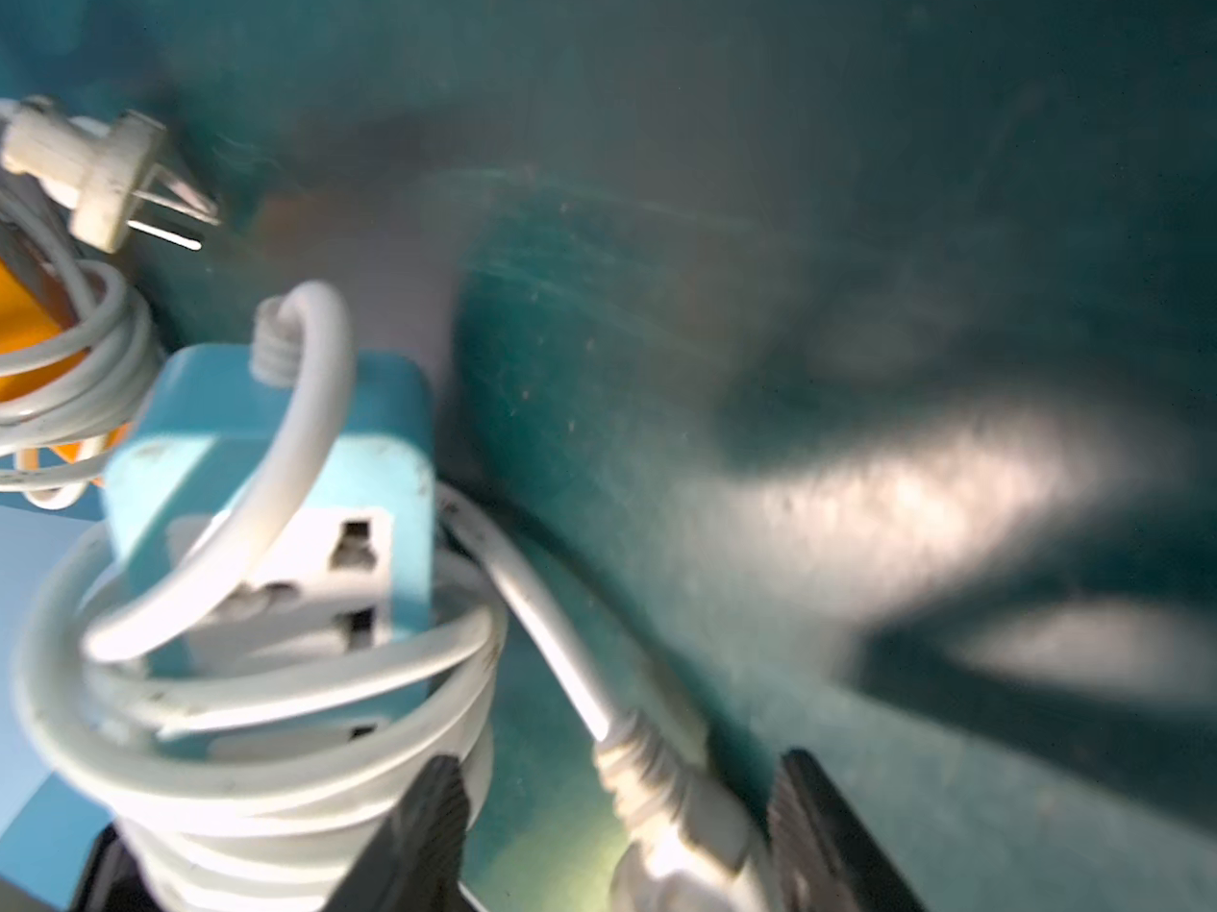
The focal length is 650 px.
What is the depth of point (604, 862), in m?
0.206
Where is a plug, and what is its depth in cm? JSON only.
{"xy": [101, 167], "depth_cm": 15.1}
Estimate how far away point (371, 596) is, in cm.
11.4
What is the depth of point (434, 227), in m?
0.116
